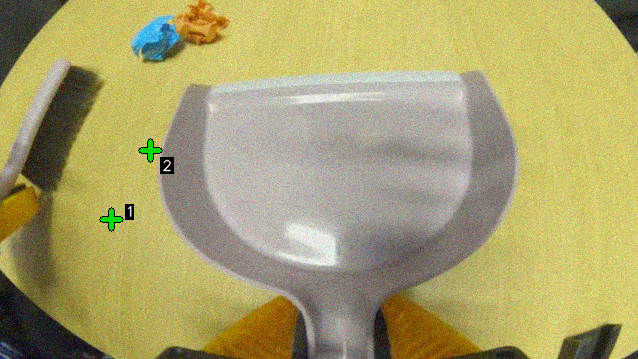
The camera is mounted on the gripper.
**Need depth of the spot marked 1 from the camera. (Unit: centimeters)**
approx. 20.7 centimetres

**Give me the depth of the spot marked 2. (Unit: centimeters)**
approx. 22.6 centimetres

